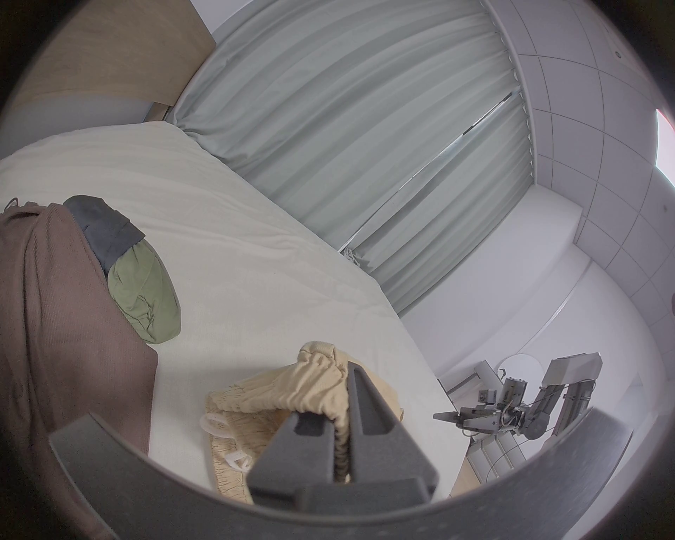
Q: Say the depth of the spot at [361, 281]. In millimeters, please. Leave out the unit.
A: 1275
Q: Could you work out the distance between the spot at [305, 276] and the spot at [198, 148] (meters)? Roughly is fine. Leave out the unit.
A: 0.86
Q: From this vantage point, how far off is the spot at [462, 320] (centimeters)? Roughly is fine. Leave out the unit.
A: 180
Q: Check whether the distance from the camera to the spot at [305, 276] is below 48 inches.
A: yep
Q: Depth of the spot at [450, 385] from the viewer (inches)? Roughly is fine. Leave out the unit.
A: 74
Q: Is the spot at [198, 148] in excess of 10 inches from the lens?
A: yep
